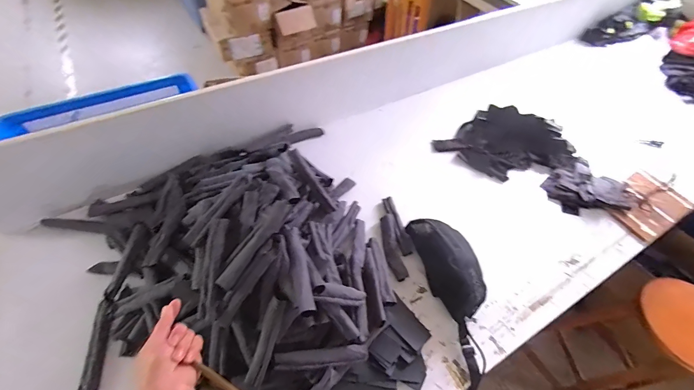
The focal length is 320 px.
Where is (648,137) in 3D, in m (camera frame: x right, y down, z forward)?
(1.187, -0.228, 1.256)

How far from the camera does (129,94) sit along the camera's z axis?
4.052 feet

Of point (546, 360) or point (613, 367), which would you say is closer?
point (613, 367)

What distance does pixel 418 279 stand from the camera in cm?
83.5

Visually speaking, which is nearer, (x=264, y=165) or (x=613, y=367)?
(x=264, y=165)

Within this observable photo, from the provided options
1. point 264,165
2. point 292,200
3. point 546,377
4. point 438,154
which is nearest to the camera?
point 292,200

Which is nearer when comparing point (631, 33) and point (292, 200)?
point (292, 200)

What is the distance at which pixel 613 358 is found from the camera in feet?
4.176

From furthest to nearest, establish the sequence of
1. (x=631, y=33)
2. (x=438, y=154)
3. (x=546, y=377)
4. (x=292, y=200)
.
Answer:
(x=631, y=33), (x=546, y=377), (x=438, y=154), (x=292, y=200)

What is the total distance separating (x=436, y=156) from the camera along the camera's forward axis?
1.108 meters

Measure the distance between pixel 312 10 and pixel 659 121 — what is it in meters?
2.178

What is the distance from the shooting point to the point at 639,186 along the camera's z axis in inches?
41.12

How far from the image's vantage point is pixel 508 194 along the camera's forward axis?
1.030m

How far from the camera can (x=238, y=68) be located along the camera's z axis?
2.548 meters

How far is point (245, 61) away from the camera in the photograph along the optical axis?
96.03 inches

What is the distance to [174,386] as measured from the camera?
1.343 ft

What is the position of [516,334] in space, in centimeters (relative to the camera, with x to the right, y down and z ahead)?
(40.4, 33.1, 75.8)

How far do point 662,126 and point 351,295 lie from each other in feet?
4.892

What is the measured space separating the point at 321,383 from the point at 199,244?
0.365 metres

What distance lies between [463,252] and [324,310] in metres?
0.371

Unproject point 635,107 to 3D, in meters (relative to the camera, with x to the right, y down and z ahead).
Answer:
(1.250, -0.381, 1.381)

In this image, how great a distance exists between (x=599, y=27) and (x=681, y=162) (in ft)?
3.016

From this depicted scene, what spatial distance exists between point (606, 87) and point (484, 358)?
1.457m
